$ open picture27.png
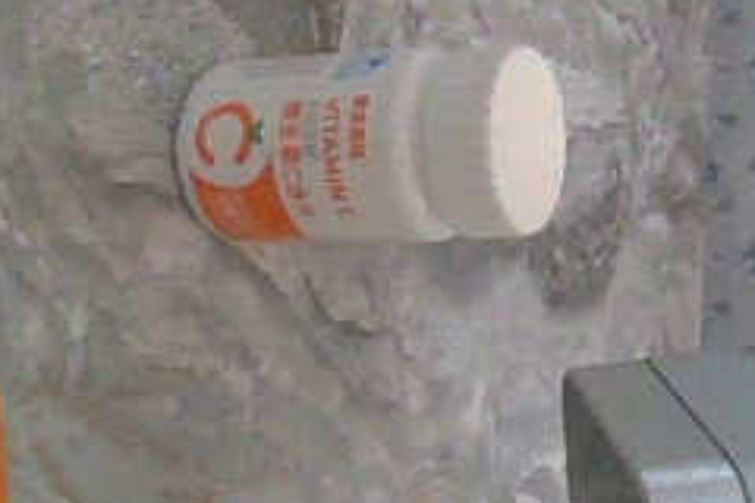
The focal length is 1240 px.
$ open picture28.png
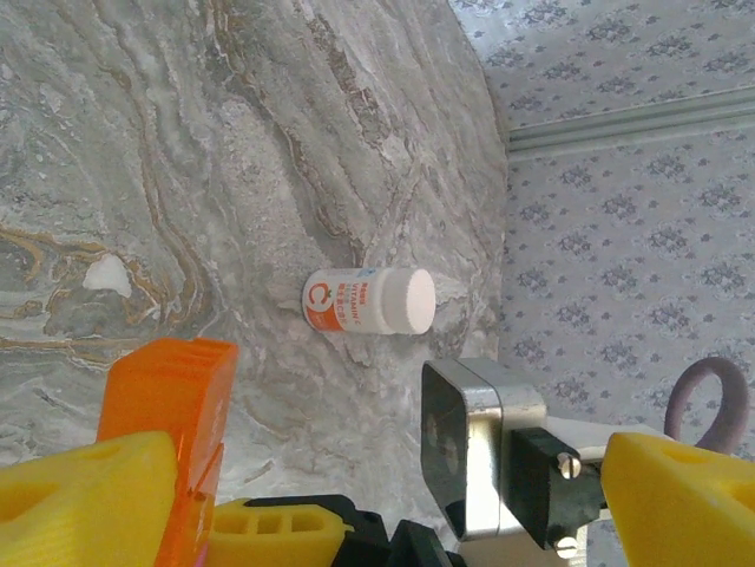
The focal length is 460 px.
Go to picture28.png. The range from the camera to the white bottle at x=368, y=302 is twenty-nine centimetres.
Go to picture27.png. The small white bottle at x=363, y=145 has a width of four centimetres.
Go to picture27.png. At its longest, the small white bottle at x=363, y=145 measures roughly nine centimetres.
